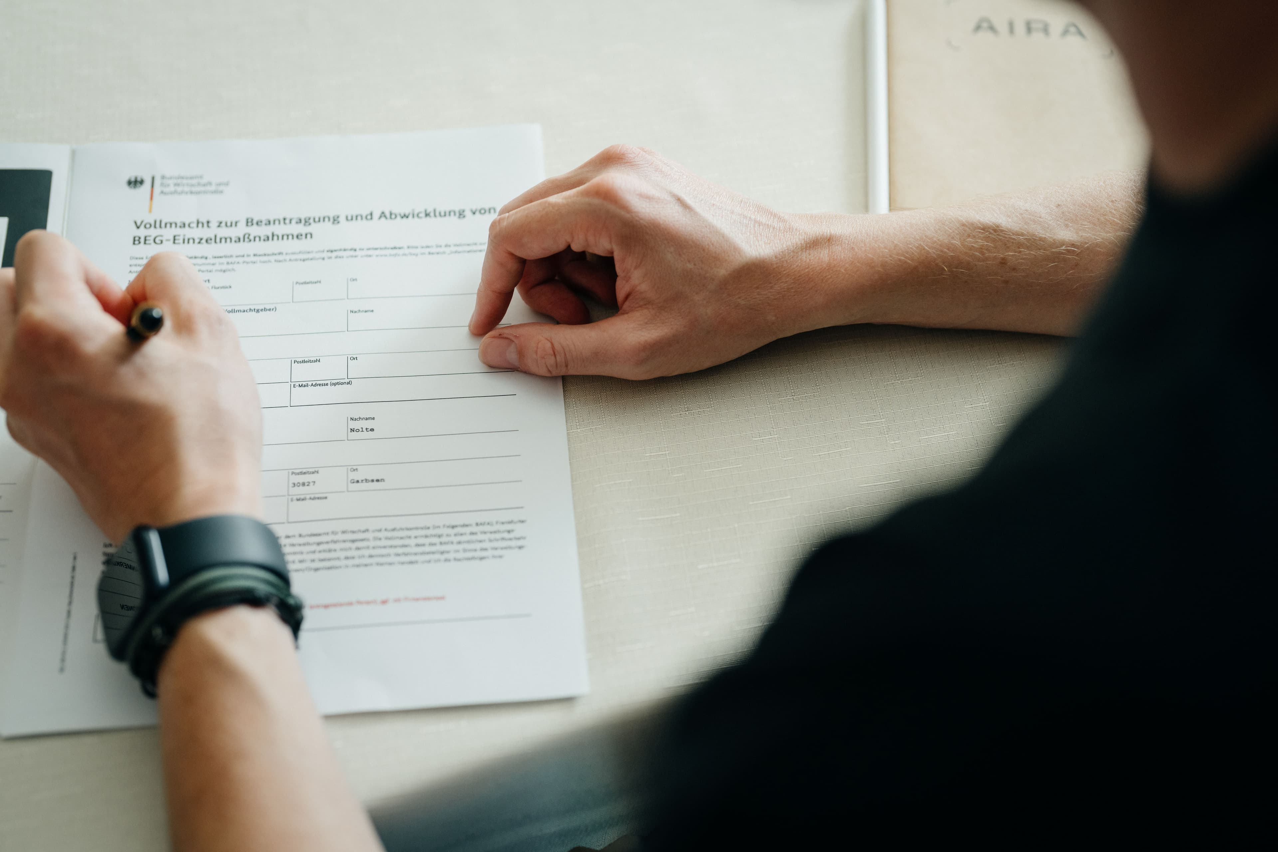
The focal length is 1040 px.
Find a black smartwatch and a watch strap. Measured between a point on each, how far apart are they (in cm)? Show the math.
Black smartwatch: at (187, 584), depth ~ 34.4 cm
Watch strap: at (199, 603), depth ~ 34.3 cm
Difference across the image ~ 0.8 cm
Depth difference = 34.4 - 34.3 = 0.1 cm
Straight-line distance = sqrt(difference across the image**2 + depth difference**2) = sqrt(0.8**2 + 0.1**2) = 0.8 cm
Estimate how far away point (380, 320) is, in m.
0.446
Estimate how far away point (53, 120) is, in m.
0.492
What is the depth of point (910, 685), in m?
0.266
